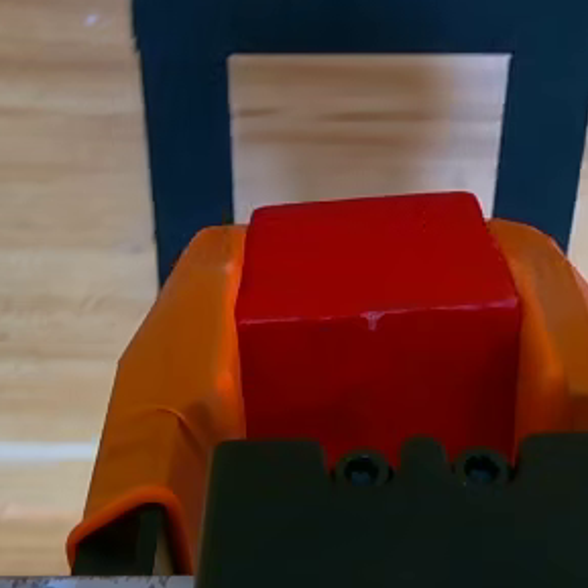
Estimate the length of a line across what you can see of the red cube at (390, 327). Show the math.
Real span ≈ 4.0 cm
Opposite edges: (237, 331), (521, 324)
Span in the image = √((521 - 237)² + (331 - 324)²) = 284 px
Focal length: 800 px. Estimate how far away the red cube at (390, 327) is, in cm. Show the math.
Distance = focal length · real span / span in the image = 800 · 4.0 / 284 = 11.3 cm
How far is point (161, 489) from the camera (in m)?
0.088
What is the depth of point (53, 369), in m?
0.212
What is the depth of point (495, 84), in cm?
18.0
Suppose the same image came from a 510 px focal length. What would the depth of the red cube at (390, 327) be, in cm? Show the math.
Distance = focal length · real span / span in the image = 510 · 4.0 / 284 = 7.2 cm
